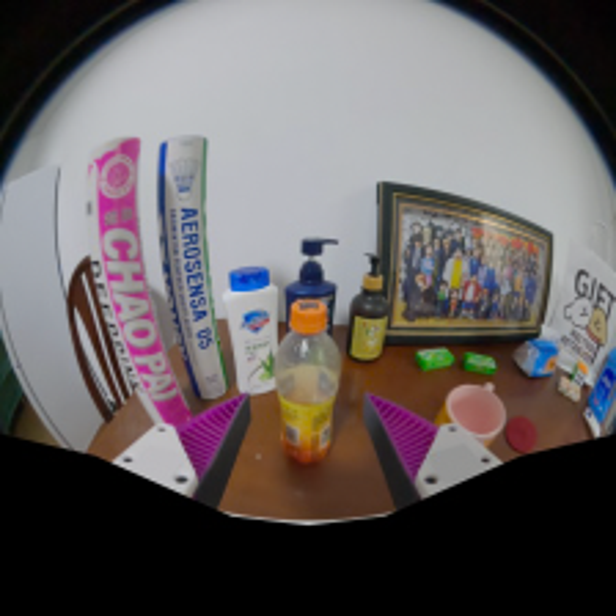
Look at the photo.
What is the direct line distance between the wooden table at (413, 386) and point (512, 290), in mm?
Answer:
Roughly 417mm
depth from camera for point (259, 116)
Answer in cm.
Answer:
Roughly 41.4cm
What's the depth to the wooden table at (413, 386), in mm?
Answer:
Roughly 398mm
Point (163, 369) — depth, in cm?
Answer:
Roughly 25.5cm
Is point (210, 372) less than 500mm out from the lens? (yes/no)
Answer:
Yes
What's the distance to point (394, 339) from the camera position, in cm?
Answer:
Roughly 50.8cm
